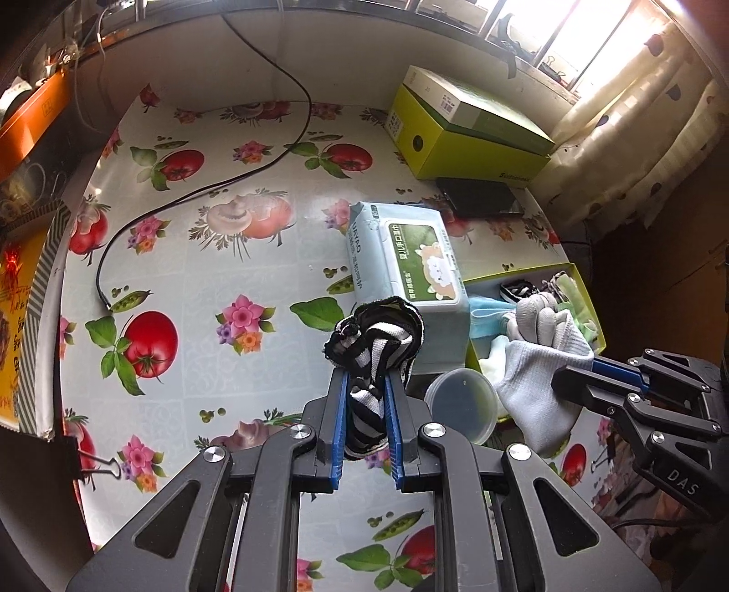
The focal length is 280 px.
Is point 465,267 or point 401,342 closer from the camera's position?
point 401,342

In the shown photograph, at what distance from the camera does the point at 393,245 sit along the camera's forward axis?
0.242 meters

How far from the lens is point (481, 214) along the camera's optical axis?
15.00 inches

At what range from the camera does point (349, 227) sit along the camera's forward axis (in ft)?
0.947

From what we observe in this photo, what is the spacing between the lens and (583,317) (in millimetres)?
310

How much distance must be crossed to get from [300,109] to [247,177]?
195 mm

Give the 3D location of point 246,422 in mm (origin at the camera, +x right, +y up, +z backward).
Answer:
(-102, -103, -217)

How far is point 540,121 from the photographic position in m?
0.427

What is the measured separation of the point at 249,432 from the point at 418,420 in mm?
189

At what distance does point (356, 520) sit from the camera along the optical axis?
204mm

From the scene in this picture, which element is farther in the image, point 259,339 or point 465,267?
point 465,267

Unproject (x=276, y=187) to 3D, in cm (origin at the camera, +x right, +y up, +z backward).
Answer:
(-10.8, 14.8, -31.7)

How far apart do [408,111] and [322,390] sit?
40.1cm

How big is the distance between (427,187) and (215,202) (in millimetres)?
295

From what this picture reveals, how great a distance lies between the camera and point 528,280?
0.343 m

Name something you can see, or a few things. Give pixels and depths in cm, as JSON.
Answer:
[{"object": "round lidded tub", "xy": [463, 403], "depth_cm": 21.2}, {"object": "bench", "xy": [219, 255], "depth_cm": 26.6}]

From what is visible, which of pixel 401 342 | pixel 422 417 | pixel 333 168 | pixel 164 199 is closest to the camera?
pixel 422 417

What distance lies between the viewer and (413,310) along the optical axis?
0.121 metres
